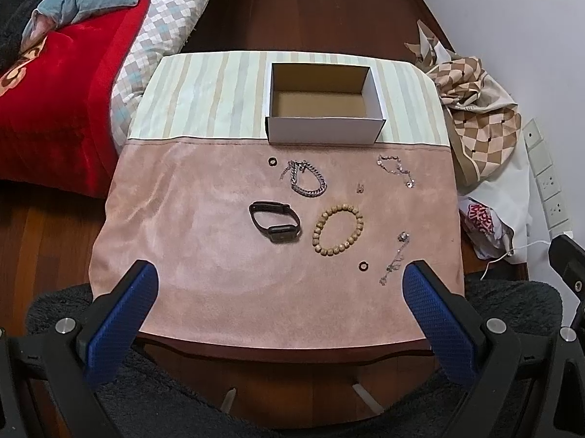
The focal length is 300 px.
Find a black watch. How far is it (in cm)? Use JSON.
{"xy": [277, 232], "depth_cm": 40.4}
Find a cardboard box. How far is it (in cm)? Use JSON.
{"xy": [315, 103], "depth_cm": 52.3}
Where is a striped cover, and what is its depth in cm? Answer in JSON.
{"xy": [202, 94], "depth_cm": 53.5}
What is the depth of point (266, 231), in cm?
41.3
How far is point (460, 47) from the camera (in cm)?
110.4
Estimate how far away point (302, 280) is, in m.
0.388
